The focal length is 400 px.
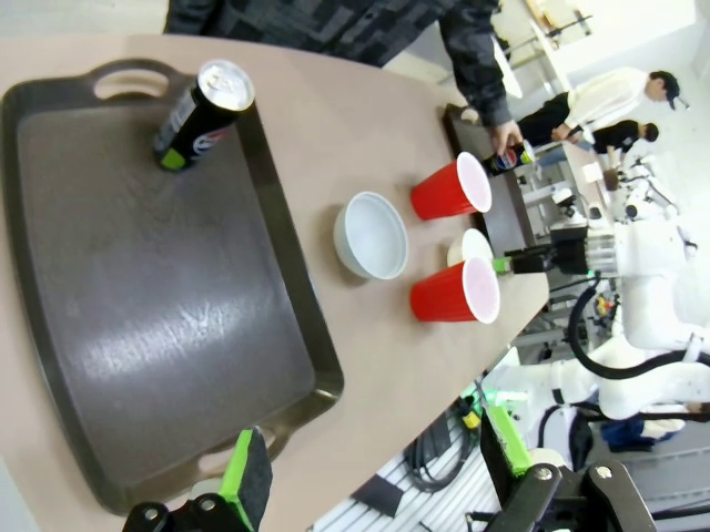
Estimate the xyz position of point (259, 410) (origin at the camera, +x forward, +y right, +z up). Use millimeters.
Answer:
(406, -93, -145)

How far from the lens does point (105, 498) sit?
10.45 inches

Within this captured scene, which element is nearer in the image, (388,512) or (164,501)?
(164,501)

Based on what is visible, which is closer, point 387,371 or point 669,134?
point 387,371

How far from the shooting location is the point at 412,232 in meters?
0.652

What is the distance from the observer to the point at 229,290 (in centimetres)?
40.9

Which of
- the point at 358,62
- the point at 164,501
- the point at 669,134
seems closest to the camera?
the point at 164,501

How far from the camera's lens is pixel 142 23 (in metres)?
1.242

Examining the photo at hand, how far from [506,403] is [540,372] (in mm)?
130

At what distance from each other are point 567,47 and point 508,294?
5148mm

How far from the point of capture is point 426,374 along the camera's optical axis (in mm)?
601

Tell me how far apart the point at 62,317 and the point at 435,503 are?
2.656 ft

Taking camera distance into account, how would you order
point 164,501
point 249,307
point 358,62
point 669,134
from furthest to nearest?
point 669,134, point 358,62, point 249,307, point 164,501

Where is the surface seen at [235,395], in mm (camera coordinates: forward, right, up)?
(390, -113, -124)

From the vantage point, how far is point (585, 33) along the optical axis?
154.18 inches

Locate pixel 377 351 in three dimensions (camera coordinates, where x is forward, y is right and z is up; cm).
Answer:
(54.3, 4.3, -10.6)

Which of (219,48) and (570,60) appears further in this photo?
(570,60)

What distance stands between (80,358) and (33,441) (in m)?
0.087

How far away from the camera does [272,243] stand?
1.496ft

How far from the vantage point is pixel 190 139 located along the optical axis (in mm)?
332

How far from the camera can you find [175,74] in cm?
37.9

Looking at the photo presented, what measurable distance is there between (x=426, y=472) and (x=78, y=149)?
826 mm

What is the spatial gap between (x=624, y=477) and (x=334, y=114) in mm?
596
